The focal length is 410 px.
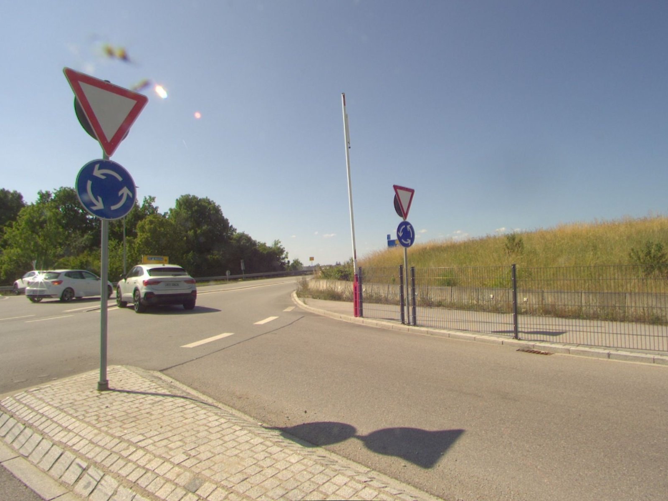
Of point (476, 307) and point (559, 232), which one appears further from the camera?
point (559, 232)

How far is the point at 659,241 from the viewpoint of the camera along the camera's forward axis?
15.6m

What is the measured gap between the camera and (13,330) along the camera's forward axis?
9.56m

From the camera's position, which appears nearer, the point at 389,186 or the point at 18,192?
the point at 389,186

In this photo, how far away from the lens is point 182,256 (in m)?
53.3

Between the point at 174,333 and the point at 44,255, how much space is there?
133 feet

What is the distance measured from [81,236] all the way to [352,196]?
51.3m

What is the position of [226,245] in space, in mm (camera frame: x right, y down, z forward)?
(-17647, -719, 67874)

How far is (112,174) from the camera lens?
166 inches

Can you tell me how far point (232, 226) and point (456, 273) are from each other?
57646 mm

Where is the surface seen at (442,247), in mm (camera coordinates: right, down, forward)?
(6717, -167, 25348)

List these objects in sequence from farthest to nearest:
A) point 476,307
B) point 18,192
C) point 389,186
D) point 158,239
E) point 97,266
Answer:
point 18,192, point 158,239, point 97,266, point 476,307, point 389,186

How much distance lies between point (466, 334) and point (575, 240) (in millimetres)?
14731

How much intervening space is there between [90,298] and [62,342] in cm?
1400

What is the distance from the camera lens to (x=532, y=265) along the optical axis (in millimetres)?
17349

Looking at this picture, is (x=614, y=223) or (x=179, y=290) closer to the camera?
(x=179, y=290)

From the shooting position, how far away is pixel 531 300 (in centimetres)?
1203

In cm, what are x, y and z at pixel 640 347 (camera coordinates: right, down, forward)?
(523, 159, 691)

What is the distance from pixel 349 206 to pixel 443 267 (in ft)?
33.6

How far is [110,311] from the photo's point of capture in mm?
13879

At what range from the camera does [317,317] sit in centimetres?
1134

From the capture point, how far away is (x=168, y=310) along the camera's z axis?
45.1 feet

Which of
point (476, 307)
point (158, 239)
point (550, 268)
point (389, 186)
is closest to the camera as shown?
point (389, 186)
